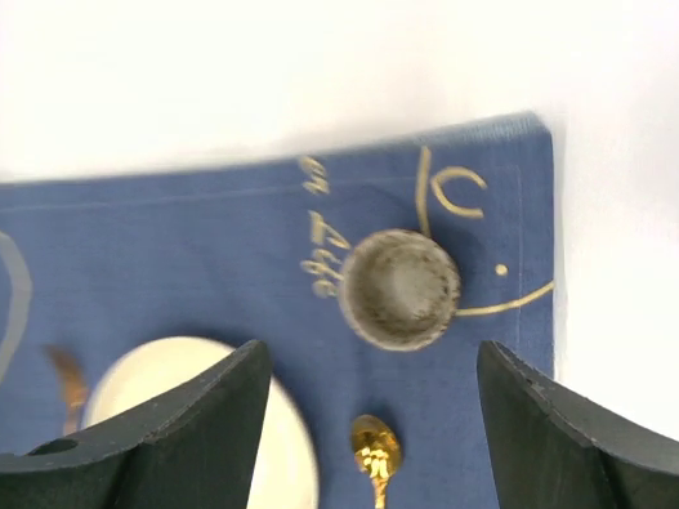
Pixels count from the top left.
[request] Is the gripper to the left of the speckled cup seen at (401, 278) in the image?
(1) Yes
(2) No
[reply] (1) Yes
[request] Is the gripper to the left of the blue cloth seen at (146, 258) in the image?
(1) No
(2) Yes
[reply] (1) No
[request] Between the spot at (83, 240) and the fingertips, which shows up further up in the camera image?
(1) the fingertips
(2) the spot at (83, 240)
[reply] (2) the spot at (83, 240)
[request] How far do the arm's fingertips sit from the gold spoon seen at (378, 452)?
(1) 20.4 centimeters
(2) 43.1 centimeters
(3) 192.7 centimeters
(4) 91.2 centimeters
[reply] (1) 20.4 centimeters
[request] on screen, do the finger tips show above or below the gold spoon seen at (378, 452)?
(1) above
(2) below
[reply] (1) above
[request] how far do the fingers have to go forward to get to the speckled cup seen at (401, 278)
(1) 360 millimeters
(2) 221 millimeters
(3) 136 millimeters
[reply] (3) 136 millimeters
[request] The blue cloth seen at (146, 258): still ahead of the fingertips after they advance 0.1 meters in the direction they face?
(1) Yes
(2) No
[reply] (1) Yes
